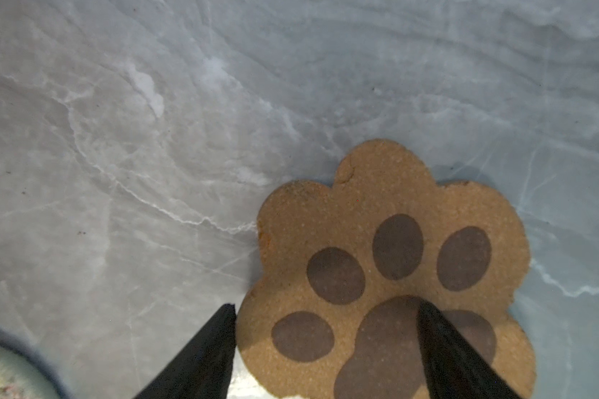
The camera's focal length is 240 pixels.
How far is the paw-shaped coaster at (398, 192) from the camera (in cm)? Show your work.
True size ≈ 10.7 cm
Opposite edges: (261, 269), (528, 269)
Apparent size = 528 - 261 = 267 px
Distance from the camera = focal length · true size / apparent size = 240 · 10.7 / 267 = 9.6 cm
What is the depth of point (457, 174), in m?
0.10
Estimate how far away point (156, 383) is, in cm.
6.0
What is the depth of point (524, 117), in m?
0.10
